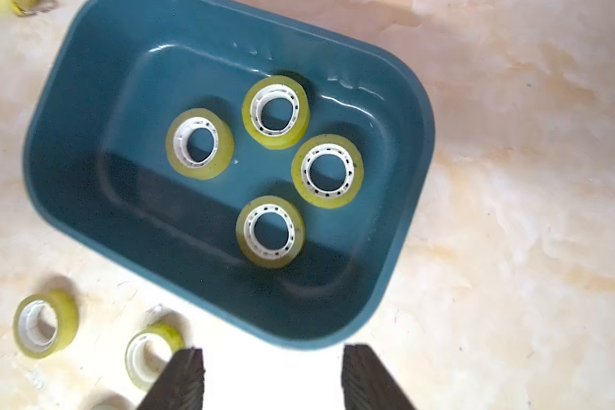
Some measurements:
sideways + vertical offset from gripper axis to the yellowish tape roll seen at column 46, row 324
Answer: Go 183 millimeters left and 150 millimeters down.
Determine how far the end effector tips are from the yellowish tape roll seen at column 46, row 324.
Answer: The gap is 281 millimeters.
